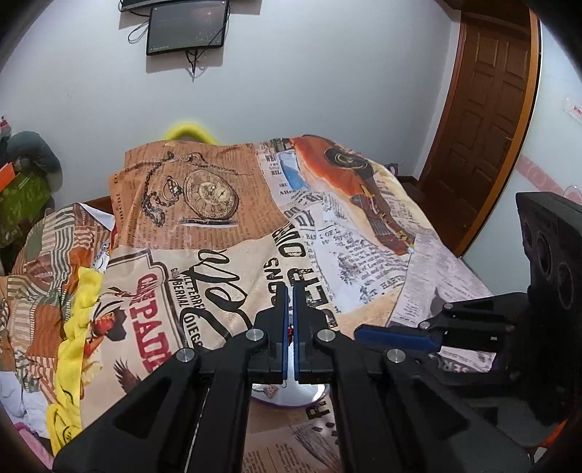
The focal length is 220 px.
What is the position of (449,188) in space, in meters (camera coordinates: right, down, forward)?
(1.439, -0.417, 1.635)

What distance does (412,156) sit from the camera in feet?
6.167

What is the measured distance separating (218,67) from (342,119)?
0.891 metres

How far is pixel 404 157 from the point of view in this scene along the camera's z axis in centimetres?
185.3

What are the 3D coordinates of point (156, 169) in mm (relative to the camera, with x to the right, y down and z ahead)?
(-287, -138, 398)

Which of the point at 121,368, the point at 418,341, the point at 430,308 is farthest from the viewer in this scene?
the point at 430,308

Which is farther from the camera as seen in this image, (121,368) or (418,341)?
(121,368)

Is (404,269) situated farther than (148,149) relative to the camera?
No

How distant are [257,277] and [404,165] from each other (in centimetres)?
213.3

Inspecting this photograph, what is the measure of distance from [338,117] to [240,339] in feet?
5.181

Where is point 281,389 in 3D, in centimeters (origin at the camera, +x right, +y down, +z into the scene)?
(-0.9, 14.6, 17.5)

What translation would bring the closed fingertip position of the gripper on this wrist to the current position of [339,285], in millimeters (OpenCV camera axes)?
(65, 33, 160)

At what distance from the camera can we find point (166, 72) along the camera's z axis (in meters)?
0.793

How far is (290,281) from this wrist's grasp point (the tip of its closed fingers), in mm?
155

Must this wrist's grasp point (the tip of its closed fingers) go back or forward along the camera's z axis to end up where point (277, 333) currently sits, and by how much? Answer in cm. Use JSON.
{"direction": "back", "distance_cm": 4.8}

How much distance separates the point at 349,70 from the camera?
113.8 cm

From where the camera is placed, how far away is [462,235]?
1487 mm

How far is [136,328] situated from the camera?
189 mm

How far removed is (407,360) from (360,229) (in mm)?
371

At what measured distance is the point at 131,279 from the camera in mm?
301

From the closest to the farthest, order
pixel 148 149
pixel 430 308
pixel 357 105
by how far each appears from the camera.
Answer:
pixel 430 308 → pixel 148 149 → pixel 357 105

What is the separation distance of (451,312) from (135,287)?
40.6 centimetres

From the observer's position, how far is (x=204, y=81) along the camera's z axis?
920mm

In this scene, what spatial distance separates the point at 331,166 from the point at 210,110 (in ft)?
2.812

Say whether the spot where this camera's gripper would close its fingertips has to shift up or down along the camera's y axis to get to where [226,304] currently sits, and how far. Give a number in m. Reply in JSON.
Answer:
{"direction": "down", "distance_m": 0.050}

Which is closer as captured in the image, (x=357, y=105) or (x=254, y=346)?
(x=254, y=346)

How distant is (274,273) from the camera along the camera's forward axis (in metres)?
0.288
